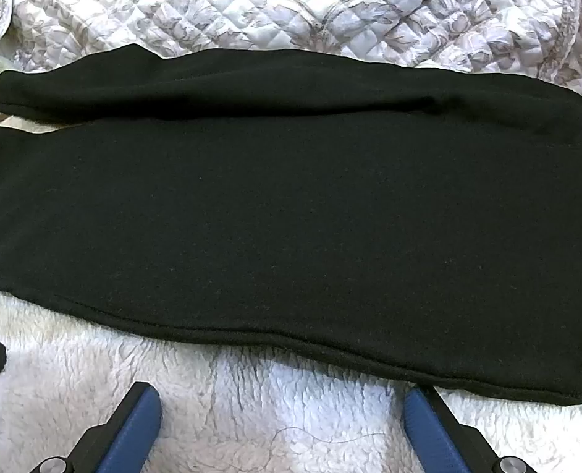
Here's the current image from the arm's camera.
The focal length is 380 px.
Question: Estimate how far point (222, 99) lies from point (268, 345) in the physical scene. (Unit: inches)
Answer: About 7.4 in.

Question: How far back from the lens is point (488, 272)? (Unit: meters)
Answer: About 0.131 m.

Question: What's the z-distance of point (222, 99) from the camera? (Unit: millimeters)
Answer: About 251 mm.

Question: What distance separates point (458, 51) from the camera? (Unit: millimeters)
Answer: About 373 mm.

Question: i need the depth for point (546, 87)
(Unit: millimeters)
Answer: About 271 mm.

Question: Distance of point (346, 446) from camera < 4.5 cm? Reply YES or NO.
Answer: NO.

